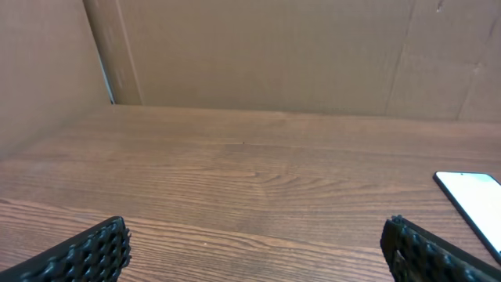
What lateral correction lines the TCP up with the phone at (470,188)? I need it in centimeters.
Right 29.7 centimeters.

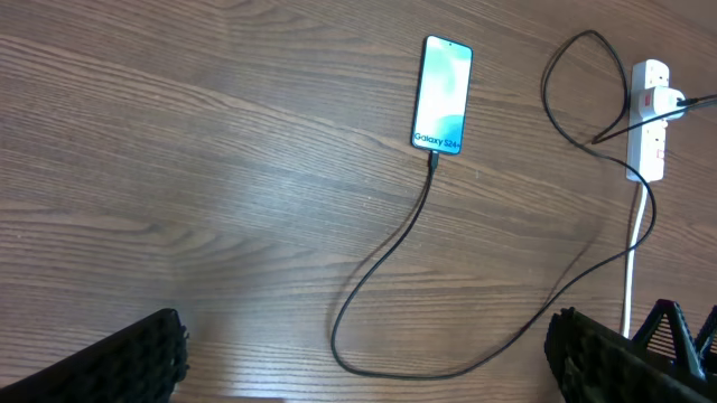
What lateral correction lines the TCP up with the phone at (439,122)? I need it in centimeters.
Right 10.9 centimeters.

